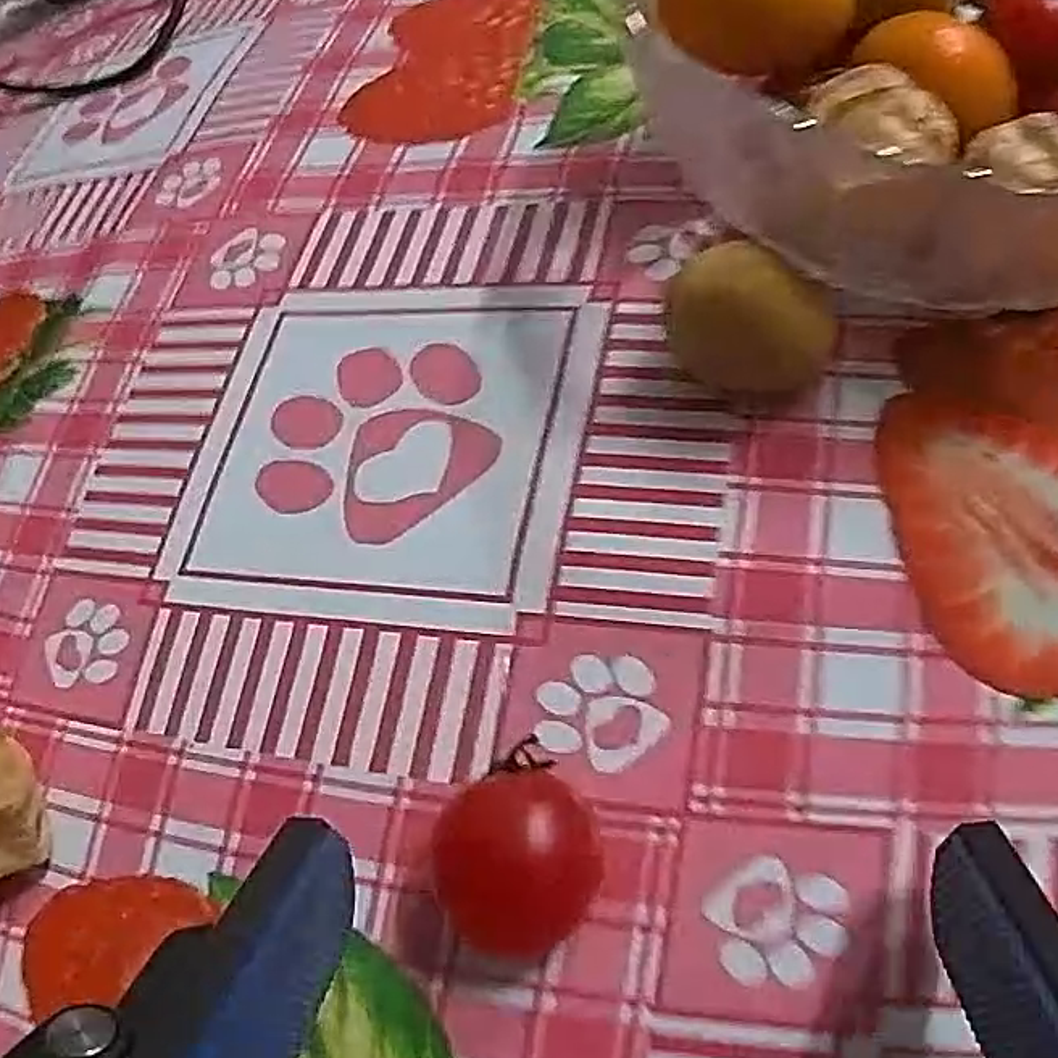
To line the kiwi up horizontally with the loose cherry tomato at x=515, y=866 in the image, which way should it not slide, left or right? right
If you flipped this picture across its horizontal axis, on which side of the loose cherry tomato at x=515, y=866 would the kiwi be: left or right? right
